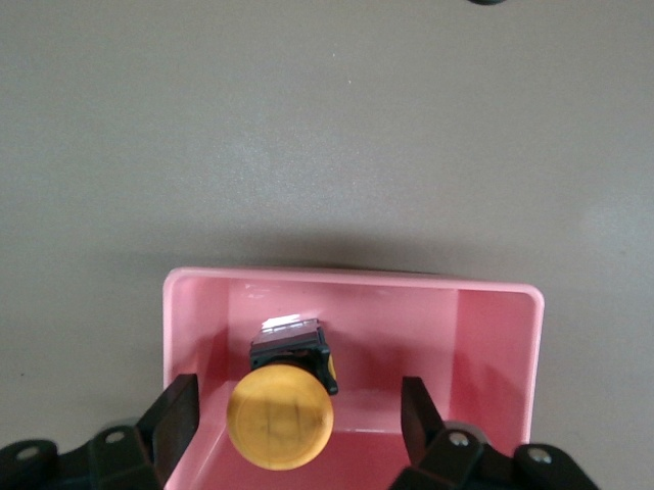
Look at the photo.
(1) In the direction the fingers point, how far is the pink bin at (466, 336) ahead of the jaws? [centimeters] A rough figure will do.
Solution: Approximately 4 centimeters.
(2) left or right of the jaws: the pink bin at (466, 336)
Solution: Right.
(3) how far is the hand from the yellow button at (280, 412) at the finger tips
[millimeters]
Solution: Distance is 26 millimeters.
